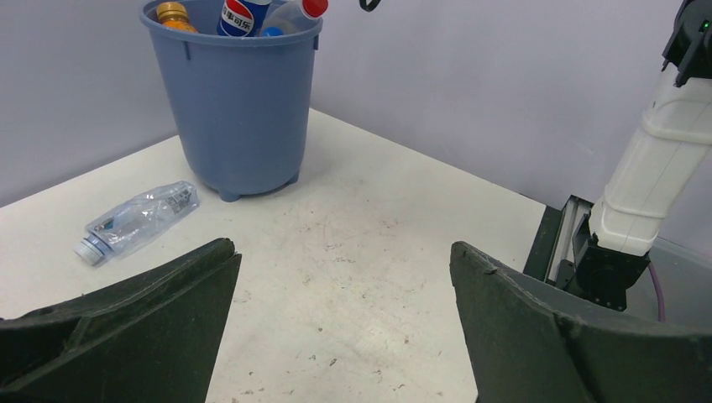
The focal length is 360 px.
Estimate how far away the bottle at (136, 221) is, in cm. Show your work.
Physical span ≈ 6.6 cm
Edges: (125, 202), (148, 242)
Span in pixels = √((148 − 125)² + (242 − 202)²) = 46 px
Distance from the camera = focal length × physical span ÷ span in pixels = 360 × 6.6 ÷ 46 = 51.7 cm
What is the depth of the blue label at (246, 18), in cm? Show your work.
Physical span ≈ 5.4 cm
Edges: (220, 18), (264, 18)
Span in pixels = 264 − 220 = 44 px
Distance from the camera = focal length × physical span ÷ span in pixels = 360 × 5.4 ÷ 44 = 44.2 cm
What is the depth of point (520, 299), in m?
0.09
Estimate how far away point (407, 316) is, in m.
0.48
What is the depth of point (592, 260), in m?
0.43
